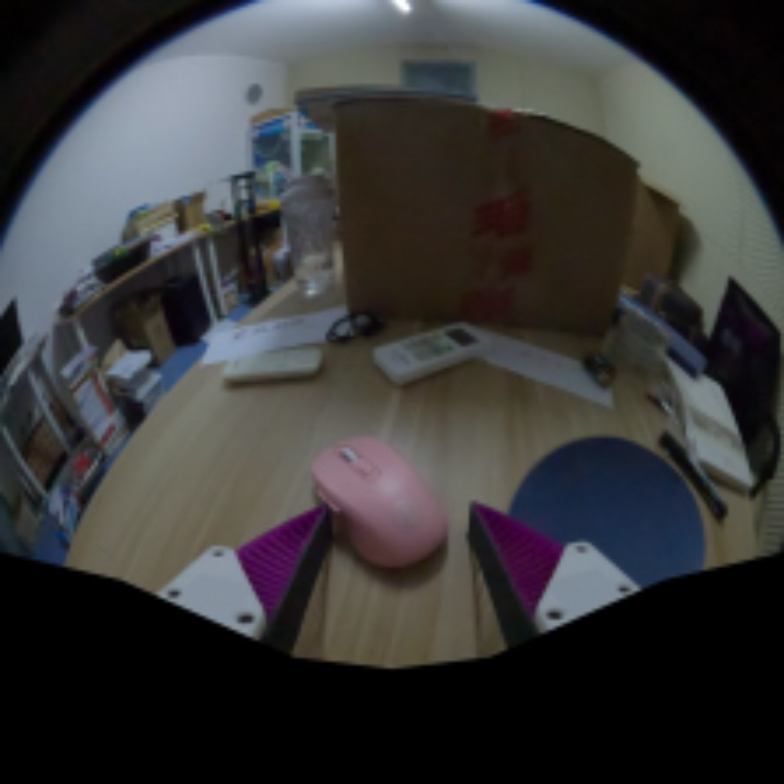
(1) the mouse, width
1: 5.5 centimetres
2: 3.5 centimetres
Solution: 1: 5.5 centimetres
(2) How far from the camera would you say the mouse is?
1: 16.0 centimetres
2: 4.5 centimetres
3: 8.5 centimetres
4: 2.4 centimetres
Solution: 1: 16.0 centimetres
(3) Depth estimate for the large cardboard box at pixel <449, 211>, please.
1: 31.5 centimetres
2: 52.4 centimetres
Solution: 1: 31.5 centimetres
